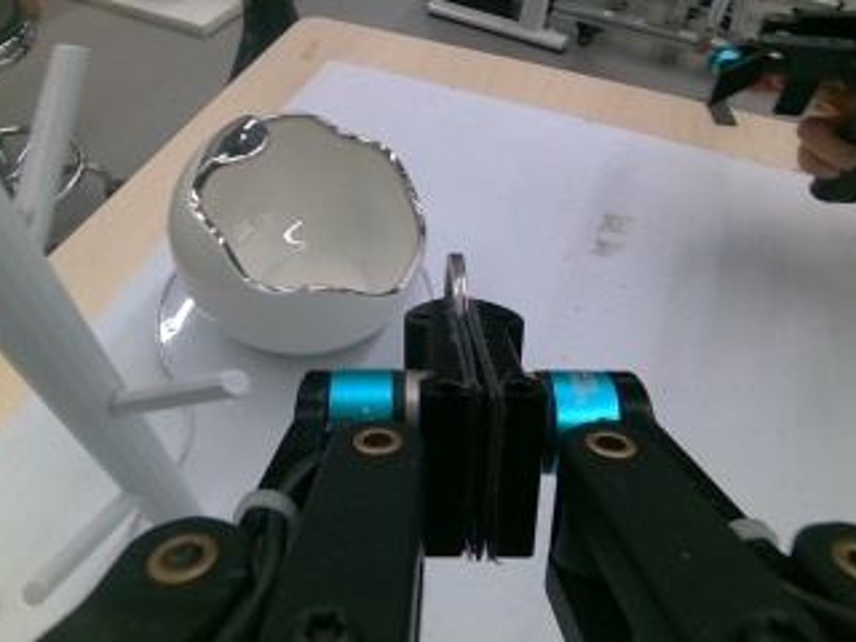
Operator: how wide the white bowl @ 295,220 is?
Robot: Around 130mm
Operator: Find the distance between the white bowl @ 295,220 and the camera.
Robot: Around 347mm
